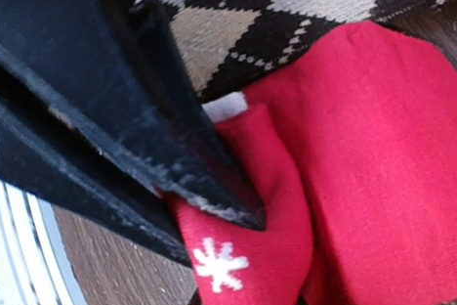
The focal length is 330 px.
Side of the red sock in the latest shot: right.
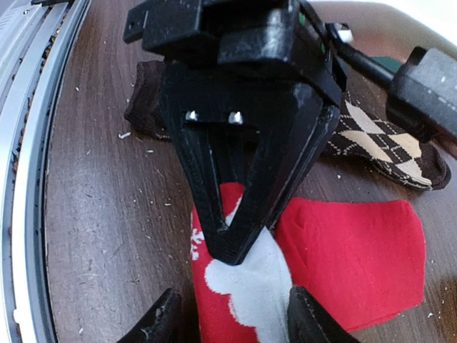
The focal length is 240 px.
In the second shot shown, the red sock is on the right.
